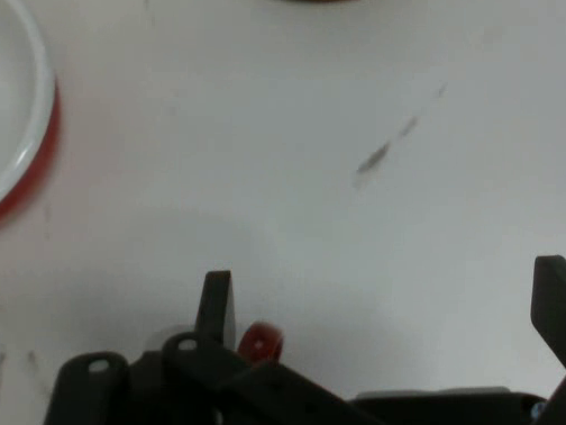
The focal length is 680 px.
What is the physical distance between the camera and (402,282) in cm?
34.0

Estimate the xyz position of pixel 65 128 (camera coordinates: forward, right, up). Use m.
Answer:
(0.372, -0.119, 0.046)

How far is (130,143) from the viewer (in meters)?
0.367

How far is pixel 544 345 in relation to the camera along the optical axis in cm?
32.9

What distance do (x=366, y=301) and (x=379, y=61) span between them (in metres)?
0.131

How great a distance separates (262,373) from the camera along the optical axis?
0.386 feet

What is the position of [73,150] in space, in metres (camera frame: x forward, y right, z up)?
(0.368, -0.114, 0.034)

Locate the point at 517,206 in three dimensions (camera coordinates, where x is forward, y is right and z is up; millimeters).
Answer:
(346, 118, 3)

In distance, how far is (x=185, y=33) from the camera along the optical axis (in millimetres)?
383

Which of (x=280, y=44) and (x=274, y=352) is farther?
(x=280, y=44)

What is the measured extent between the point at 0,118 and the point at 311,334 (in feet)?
0.669

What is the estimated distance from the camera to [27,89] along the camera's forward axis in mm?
344

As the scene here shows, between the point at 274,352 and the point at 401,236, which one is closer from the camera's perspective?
the point at 274,352

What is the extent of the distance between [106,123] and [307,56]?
116mm

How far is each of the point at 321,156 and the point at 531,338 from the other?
136 mm

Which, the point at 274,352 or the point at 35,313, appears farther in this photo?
the point at 35,313

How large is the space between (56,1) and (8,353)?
20.1 centimetres

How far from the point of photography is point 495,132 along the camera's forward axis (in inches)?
14.01

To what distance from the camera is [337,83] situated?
0.368 meters

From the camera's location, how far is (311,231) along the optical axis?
0.349 meters
